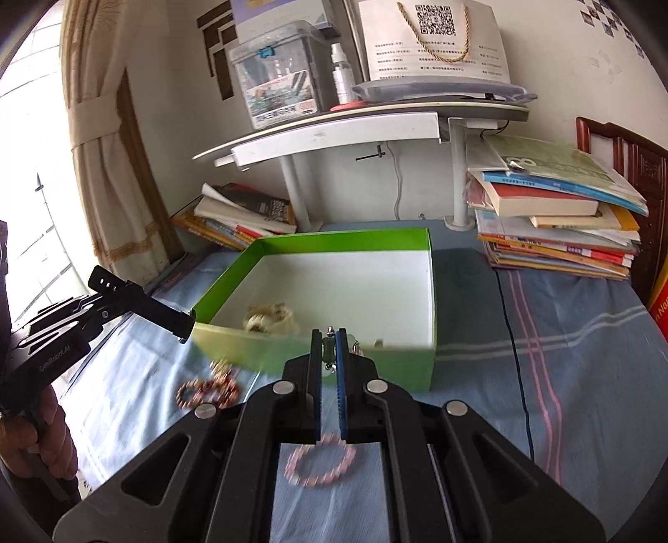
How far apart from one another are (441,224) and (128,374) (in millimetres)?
647

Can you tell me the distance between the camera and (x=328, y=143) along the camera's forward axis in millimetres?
250

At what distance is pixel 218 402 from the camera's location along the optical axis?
24.2cm

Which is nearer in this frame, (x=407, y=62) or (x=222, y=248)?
(x=407, y=62)

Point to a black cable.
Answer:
(517,364)

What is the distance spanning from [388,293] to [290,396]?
0.953 ft

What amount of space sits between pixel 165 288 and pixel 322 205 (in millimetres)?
425

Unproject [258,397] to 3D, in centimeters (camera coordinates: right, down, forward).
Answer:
(-2.1, 3.7, 6.7)

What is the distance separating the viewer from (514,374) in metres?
0.197

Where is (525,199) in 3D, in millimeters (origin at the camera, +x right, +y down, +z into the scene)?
(237, -87, 237)

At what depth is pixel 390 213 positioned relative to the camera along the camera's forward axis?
578 millimetres

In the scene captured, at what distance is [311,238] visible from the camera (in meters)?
0.389

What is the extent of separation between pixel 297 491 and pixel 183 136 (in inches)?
30.37

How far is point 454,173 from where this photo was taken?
41.9cm

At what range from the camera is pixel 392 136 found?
226 millimetres

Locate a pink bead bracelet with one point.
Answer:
(322, 464)

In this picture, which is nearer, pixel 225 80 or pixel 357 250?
pixel 357 250

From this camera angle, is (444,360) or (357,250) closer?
(444,360)

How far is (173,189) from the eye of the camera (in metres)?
0.545
